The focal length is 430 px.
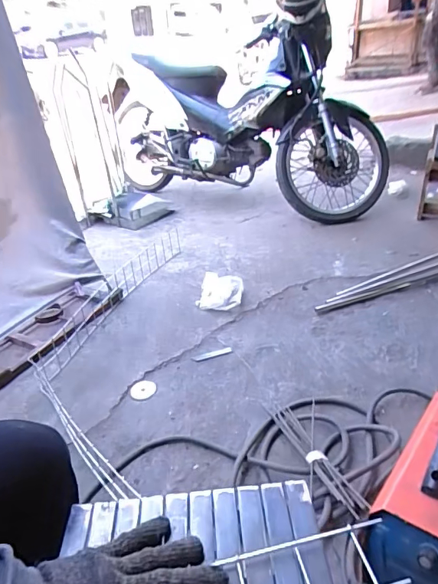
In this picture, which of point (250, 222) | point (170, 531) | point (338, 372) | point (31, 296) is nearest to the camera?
point (170, 531)

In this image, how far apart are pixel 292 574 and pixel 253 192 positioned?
2.366 meters

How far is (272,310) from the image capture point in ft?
4.874

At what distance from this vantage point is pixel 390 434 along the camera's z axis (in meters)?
0.916

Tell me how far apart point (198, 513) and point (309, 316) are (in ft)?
3.402

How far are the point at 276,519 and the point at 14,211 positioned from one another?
128.0 cm

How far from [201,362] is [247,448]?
13.98 inches

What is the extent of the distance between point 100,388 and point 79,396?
0.199 feet

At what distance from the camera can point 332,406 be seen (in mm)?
1066

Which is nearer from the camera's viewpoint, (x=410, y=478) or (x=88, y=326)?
(x=410, y=478)

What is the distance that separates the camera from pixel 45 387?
3.880ft

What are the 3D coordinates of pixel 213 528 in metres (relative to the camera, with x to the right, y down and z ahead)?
(-0.006, 0.239, 0.436)

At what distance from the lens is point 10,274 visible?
136.7cm

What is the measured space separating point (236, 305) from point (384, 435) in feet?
2.247

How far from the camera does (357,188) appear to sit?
215.5 centimetres

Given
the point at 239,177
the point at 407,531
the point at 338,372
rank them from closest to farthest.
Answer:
the point at 407,531 < the point at 338,372 < the point at 239,177

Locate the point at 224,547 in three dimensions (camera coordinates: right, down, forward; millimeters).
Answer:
(6, 250, 423)

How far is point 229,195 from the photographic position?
2.604 meters

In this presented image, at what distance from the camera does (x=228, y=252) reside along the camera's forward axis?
187.3 cm

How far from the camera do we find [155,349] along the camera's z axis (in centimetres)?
133.1

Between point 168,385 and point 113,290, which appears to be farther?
point 113,290

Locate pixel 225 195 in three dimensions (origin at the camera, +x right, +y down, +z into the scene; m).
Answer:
(0.039, -0.583, 2.597)

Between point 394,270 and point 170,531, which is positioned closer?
point 170,531
